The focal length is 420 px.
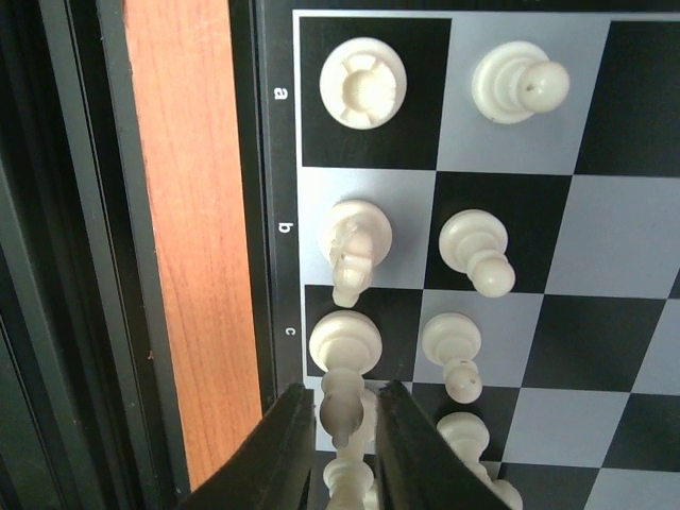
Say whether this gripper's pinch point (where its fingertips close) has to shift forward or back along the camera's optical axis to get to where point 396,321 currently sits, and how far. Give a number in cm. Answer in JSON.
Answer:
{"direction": "forward", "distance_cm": 2.0}

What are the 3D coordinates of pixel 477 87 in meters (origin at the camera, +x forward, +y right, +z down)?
(0.086, 0.029, -0.035)

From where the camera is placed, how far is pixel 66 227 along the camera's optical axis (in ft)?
0.474

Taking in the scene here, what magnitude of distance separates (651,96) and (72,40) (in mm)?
153

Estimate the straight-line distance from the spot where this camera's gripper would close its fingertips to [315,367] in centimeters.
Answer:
2.9

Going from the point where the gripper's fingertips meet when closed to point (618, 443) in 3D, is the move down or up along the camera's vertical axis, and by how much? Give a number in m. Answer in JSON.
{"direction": "down", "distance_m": 0.025}

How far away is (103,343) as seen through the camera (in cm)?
16.9

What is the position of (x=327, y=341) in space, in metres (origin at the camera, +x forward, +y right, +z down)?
(0.110, -0.003, 0.023)

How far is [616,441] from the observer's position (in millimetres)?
128

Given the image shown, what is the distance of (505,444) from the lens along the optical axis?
0.132m

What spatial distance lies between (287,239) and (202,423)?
0.316 ft

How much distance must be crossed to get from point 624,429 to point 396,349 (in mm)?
76

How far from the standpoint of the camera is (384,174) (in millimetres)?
98

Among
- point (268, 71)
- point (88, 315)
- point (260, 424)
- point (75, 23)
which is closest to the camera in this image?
point (260, 424)

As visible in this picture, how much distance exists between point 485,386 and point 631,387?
0.042m

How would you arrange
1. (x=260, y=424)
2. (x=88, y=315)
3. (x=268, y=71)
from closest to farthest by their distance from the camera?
1. (x=260, y=424)
2. (x=268, y=71)
3. (x=88, y=315)

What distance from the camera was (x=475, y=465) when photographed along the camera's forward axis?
12.1cm

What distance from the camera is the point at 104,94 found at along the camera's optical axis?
130 millimetres

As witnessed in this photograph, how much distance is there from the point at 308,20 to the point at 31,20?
0.091m

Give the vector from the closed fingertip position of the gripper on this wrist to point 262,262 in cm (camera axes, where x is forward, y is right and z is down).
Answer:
(1.4, -2.1, -3.2)

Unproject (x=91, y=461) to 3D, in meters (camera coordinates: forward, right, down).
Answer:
(0.177, -0.107, 0.089)

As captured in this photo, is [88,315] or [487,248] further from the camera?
[88,315]

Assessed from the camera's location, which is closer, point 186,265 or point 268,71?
point 268,71

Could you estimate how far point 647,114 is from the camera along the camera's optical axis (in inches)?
3.51

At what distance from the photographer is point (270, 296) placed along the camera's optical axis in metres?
0.115

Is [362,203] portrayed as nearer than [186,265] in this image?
Yes

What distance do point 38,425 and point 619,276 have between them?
21.5 cm
